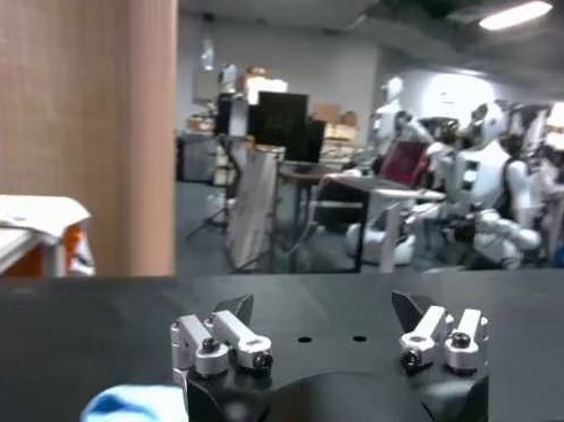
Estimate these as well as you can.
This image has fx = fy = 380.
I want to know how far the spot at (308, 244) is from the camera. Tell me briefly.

353 cm.

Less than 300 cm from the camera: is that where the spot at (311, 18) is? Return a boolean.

False

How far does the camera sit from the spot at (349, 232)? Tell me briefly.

About 332 cm.

